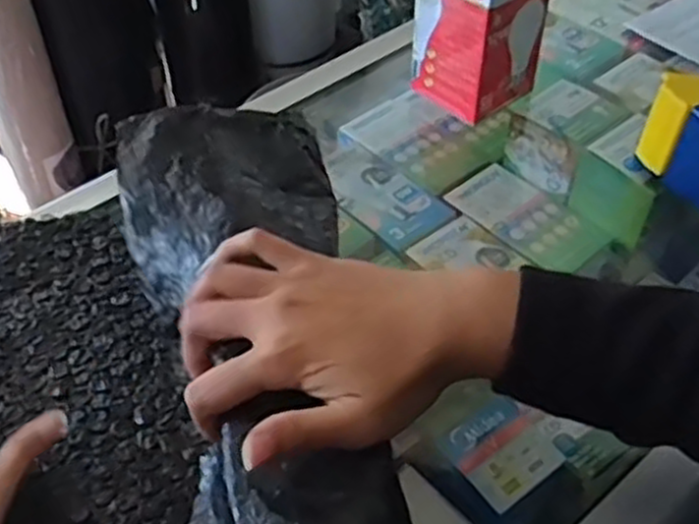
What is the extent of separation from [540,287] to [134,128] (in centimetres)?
25.2

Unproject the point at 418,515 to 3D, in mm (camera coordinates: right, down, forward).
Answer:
(42, 160, 508)

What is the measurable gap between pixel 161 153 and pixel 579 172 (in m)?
0.311

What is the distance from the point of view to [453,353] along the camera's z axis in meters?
0.312

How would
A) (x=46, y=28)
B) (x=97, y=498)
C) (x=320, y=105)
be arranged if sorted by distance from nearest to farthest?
(x=97, y=498) → (x=320, y=105) → (x=46, y=28)

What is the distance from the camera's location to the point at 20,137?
1236 millimetres

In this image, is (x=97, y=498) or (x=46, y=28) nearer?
(x=97, y=498)

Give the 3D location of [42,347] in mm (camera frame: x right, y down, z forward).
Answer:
(-173, 48, 434)

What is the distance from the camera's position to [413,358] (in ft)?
1.021

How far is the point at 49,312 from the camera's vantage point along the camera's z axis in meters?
0.451

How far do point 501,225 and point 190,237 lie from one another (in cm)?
27.7

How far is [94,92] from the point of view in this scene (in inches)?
52.78

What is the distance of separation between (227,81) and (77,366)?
114.1 cm

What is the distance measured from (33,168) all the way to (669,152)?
3.466ft

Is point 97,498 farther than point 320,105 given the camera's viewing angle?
No

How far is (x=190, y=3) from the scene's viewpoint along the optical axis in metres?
1.396

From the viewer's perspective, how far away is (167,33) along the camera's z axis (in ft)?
4.753

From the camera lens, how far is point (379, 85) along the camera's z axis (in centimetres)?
89.6

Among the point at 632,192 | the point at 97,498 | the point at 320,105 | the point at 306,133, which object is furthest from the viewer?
the point at 320,105

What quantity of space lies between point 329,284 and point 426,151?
13.48 inches

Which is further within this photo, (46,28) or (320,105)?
(46,28)

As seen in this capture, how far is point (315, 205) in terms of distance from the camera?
42.2 cm

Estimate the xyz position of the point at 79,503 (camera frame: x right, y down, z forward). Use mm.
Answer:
(-129, 114, 371)
